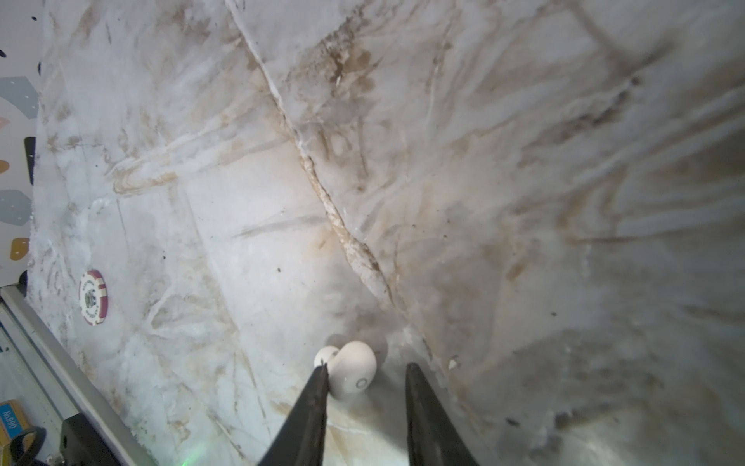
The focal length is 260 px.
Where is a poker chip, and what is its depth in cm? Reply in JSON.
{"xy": [94, 296], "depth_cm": 20.1}
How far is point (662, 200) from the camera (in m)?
0.068
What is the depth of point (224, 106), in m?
0.137
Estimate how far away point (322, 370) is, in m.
0.089
